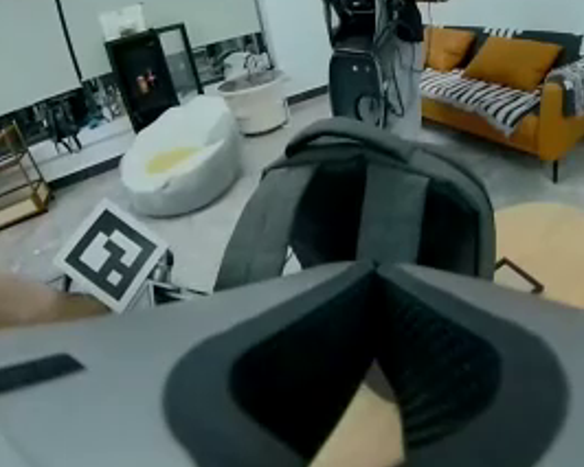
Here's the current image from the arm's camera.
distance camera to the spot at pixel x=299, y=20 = 254.9 centimetres
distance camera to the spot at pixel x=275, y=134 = 252.7 centimetres
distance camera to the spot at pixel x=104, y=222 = 27.0 centimetres
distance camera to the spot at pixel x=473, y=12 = 157.0 centimetres
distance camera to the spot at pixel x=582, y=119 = 112.1 centimetres
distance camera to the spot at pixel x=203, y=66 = 271.1 centimetres
